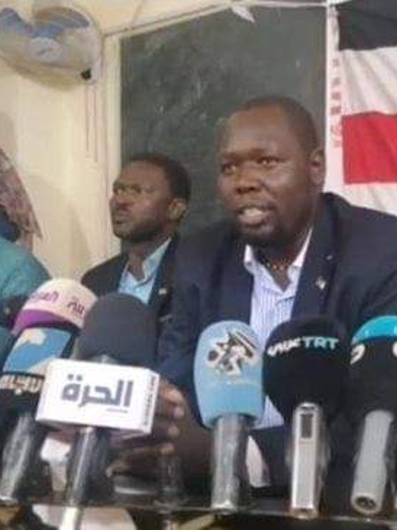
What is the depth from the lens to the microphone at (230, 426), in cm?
117.5
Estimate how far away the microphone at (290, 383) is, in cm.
114.1
